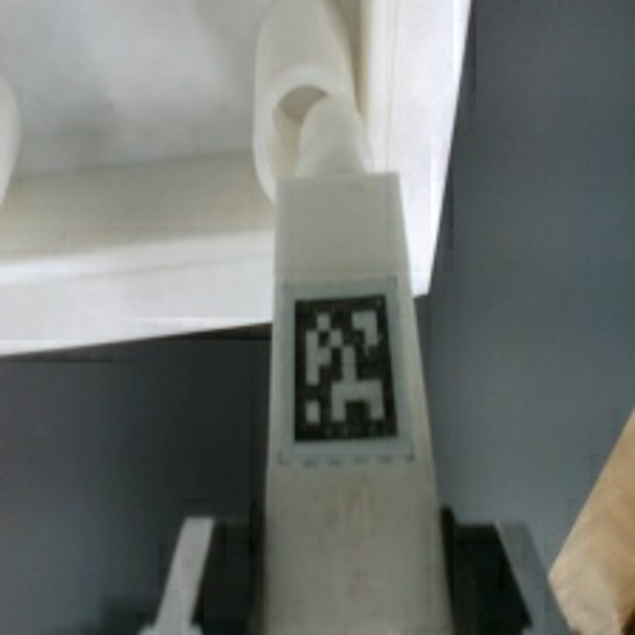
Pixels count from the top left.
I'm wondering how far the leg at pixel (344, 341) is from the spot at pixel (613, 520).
The distance separating the spot at pixel (613, 520) and the leg at pixel (344, 341) is roughly 2.499 metres.
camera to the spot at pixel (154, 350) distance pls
The range from the camera to the spot at pixel (154, 350) is 0.221 metres.
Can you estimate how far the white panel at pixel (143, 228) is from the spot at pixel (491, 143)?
From the spot at pixel (491, 143) to the white panel at pixel (143, 228) it is 0.136 metres.
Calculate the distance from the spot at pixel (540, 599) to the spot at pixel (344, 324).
The real-world distance between the spot at pixel (540, 599) and the spot at pixel (344, 324) is approximately 0.040 metres.
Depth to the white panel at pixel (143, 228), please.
The distance between the camera and the white panel at pixel (143, 228) comes out to 0.156 metres.
